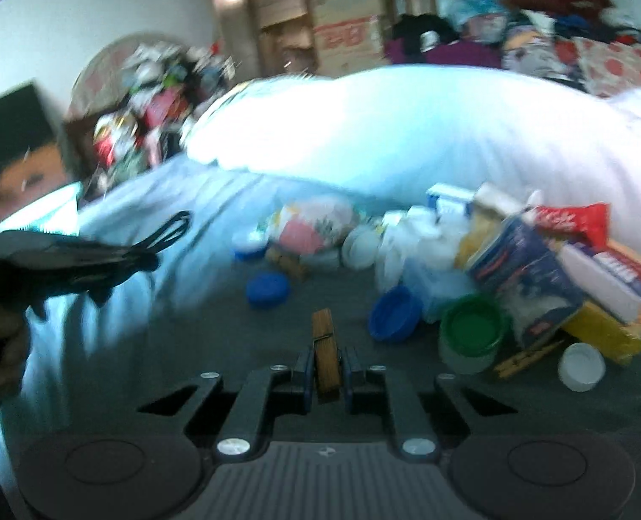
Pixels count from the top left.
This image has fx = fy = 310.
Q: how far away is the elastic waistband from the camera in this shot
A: not visible
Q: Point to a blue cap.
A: (395, 312)
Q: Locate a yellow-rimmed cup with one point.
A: not visible
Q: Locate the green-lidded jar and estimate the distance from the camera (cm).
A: (473, 327), 17.4 centimetres
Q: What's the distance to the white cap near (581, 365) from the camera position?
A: 13.6 centimetres
